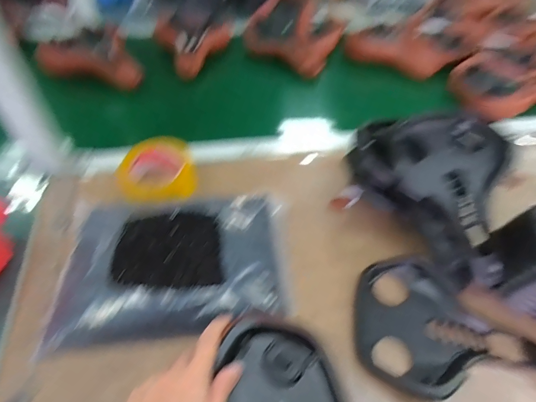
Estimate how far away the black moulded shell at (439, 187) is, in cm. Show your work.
Endpoints: (356, 134), (476, 256)
Physical size ≈ 25.3 cm
Size in the image = √((476 - 356)² + (256 - 134)²) = 171 px
Focal length ≈ 340 px
Depth = focal length · physical size / size in the image = 340 · 25.3 / 171 = 50.3 cm
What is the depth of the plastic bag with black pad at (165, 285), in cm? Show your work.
Endpoints: (45, 331), (289, 299)
Physical size ≈ 31.8 cm
Size in the image = √((289 - 45)² + (331 - 299)²) = 246 px
Depth = focal length · physical size / size in the image = 340 · 31.8 / 246 = 44.0 cm
